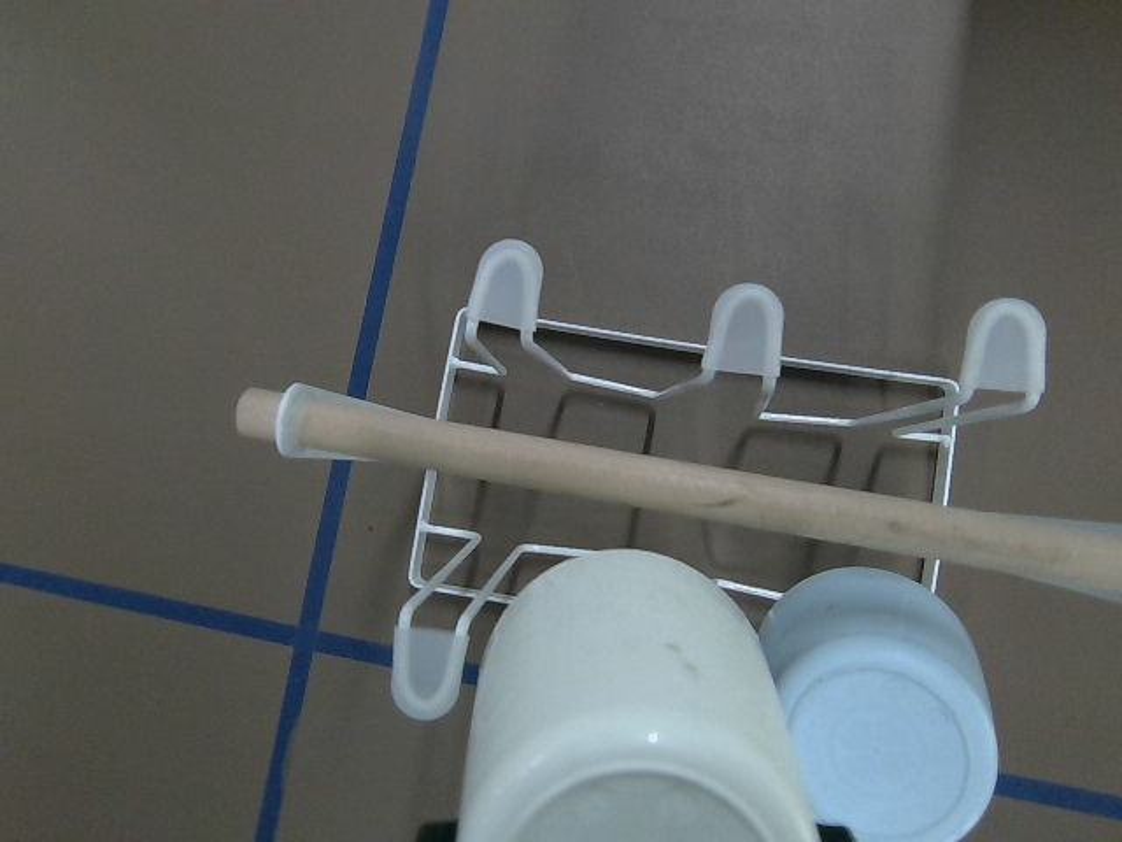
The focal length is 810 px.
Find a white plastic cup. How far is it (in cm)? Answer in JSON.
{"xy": [628, 718], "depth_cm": 12.6}
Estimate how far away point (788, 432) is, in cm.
37.1
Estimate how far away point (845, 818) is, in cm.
20.8
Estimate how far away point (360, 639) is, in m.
0.384
